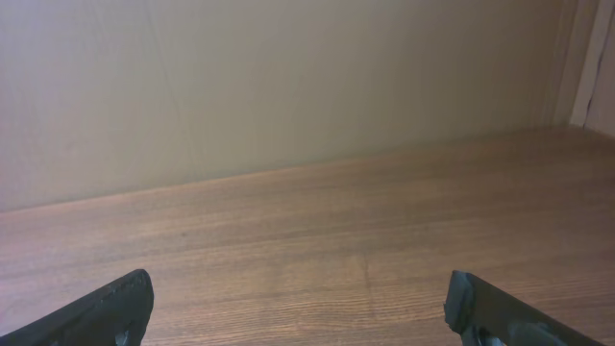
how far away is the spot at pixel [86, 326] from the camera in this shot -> 6.5 cm or so.
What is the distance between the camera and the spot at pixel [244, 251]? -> I'd estimate 41.1 cm.
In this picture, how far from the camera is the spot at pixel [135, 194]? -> Estimated at 63.0 cm.
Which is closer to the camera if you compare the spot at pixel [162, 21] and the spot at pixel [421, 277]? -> The spot at pixel [421, 277] is nearer.
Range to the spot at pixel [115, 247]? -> Roughly 46.7 cm from the viewpoint.
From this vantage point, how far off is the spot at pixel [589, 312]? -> Roughly 26.3 cm.
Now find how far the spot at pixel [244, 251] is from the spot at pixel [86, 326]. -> Around 35.4 cm, point to point.
